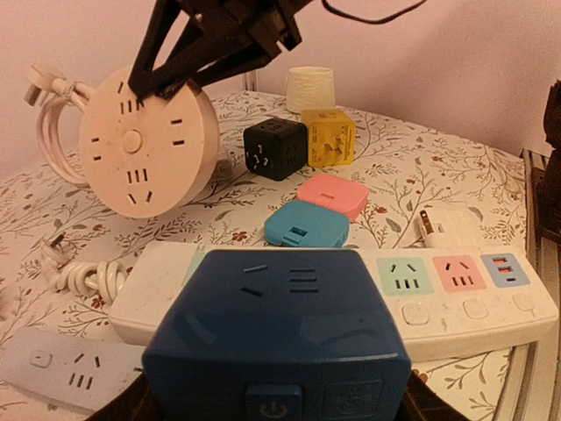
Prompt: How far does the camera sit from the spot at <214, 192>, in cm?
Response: About 33.1 cm

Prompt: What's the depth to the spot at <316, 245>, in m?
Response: About 0.229 m

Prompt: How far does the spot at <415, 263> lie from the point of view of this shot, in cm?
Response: About 18.5 cm

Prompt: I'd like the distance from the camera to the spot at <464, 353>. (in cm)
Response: About 14.6 cm

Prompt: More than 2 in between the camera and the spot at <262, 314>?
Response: Yes

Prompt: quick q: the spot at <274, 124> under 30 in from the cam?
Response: Yes

